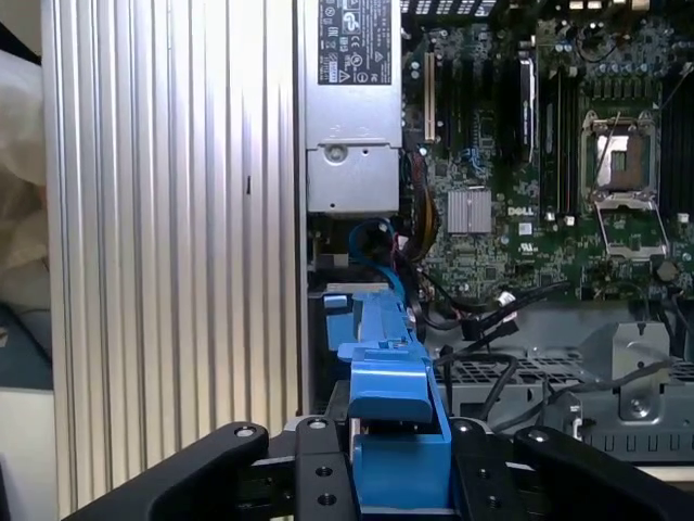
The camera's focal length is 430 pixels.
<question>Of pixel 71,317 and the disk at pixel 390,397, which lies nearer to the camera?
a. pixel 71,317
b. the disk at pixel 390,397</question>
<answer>b</answer>
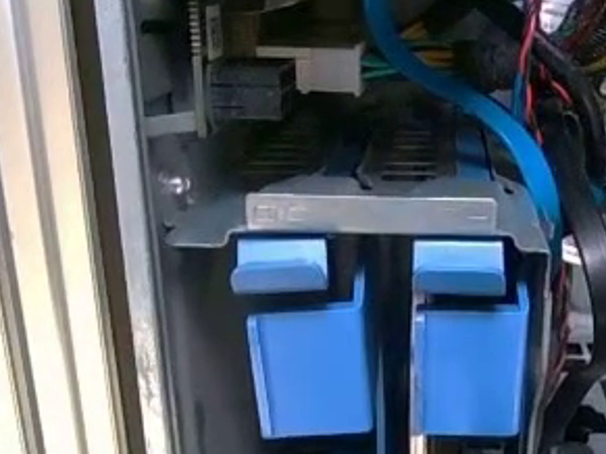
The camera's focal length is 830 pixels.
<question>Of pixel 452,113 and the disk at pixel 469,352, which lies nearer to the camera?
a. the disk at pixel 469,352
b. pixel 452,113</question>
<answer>a</answer>
